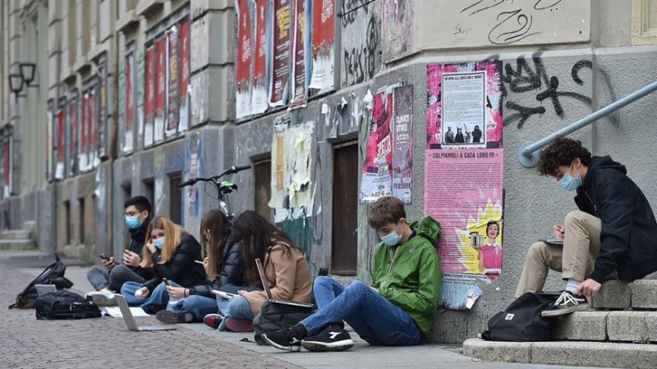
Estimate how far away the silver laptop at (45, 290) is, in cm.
1362.5
